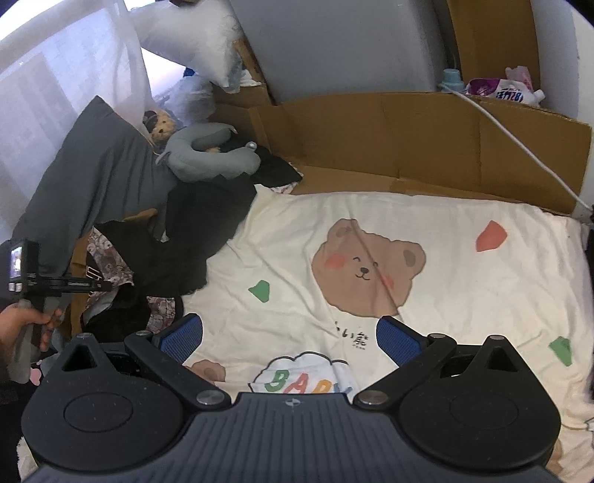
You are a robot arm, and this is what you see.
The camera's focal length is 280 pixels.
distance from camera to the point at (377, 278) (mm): 458
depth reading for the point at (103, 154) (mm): 593
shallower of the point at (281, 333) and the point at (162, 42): point at (281, 333)
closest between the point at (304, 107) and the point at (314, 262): point at (314, 262)
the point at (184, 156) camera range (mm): 679
